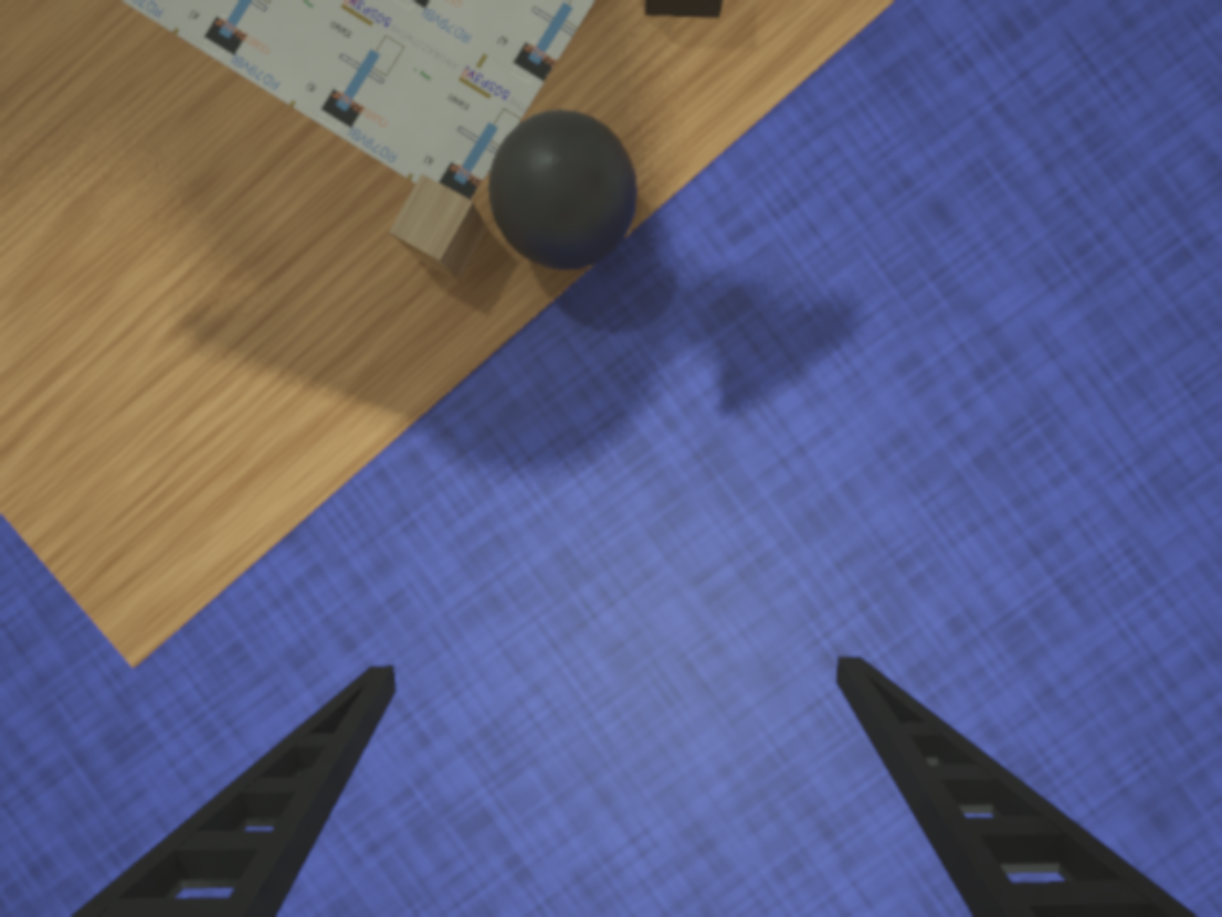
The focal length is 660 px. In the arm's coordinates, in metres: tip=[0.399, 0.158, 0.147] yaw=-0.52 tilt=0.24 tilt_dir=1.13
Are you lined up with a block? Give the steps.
Block: at (440, 228)
Going straight down, the gripper lands at: (620, 563)
Error right in the image ≈ -0.065 m
Error up in the image ≈ 0.134 m
Image right, in the arm's axes = (cos(yaw), sin(yaw)) = (cos(-0.52), sin(-0.52)) = (0.868, -0.497)
Image up, in the arm's axes = (-sin(yaw), cos(yaw)) = (0.497, 0.868)
Move = error right × image right + error up × image up = -0.065 × (0.868, -0.497) + 0.134 × (0.497, 0.868) = (0.010, 0.149) m
New position = tip + move = (0.399, 0.158) + (0.010, 0.149) = (0.409, 0.307) m
Length of the move = √(0.010² + 0.149²) = 0.149 m
Lined up (within 0.02 m)? 0.149 ≥ 0.02, so no
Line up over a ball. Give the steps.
Ball: at (562, 190)
Going straight down, the gripper lands at: (620, 563)
Error right in the image ≈ -0.016 m
Error up in the image ≈ 0.137 m
Image right, in the arm's axes = (cos(yaw), sin(yaw)) = (cos(-0.52), sin(-0.52)) = (0.868, -0.497)
Image up, in the arm's axes = (-sin(yaw), cos(yaw)) = (0.497, 0.868)
Move = error right × image right + error up × image up = -0.016 × (0.868, -0.497) + 0.137 × (0.497, 0.868) = (0.054, 0.127) m
New position = tip + move = (0.399, 0.158) + (0.054, 0.127) = (0.453, 0.285) m
Length of the move = √(0.054² + 0.127²) = 0.138 m
Lined up already (within 0.02 m)? 0.138 ≥ 0.02, so no
